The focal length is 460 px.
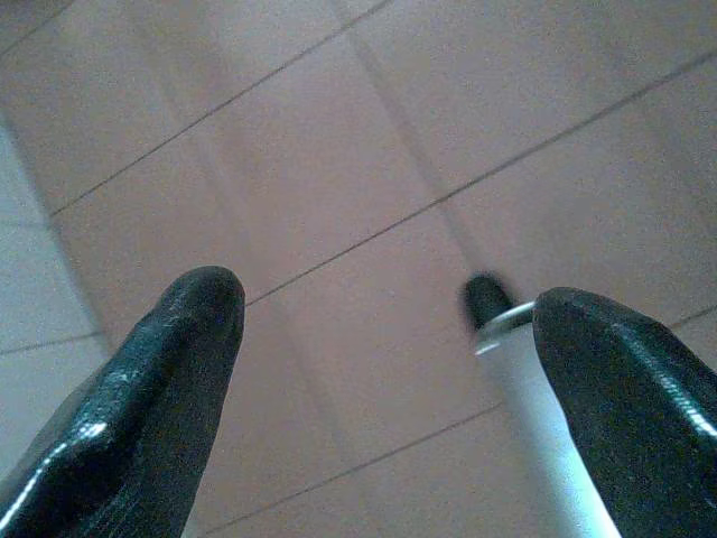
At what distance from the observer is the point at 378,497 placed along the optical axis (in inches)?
27.12

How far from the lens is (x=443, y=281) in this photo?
65.5 cm

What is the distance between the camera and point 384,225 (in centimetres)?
66.3

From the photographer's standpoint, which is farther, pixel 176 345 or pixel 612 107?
pixel 612 107

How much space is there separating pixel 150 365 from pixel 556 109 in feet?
2.162

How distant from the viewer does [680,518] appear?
6.0 centimetres

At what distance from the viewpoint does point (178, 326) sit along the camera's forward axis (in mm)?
72

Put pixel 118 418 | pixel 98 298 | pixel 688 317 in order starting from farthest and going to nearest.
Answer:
pixel 98 298 → pixel 688 317 → pixel 118 418

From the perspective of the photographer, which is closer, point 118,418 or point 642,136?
point 118,418

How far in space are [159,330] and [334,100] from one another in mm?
659

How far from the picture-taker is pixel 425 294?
661 millimetres

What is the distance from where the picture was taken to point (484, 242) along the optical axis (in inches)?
25.23

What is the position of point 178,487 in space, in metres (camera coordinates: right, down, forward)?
(-0.029, 0.034, 0.071)

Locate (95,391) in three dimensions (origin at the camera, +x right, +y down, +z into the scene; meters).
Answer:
(-0.035, 0.016, 0.060)

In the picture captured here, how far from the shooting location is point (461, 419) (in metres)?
0.652

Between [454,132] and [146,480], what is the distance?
0.639 m

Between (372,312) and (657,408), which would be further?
(372,312)

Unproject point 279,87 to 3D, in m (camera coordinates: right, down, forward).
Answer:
(-0.127, -0.274, 0.693)

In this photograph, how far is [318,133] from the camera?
68.2cm

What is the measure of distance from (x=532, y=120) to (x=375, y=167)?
0.223m

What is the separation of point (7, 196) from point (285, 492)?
63.7 cm

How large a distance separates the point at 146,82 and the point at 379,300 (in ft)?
1.704

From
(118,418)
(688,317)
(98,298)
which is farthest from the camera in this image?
(98,298)
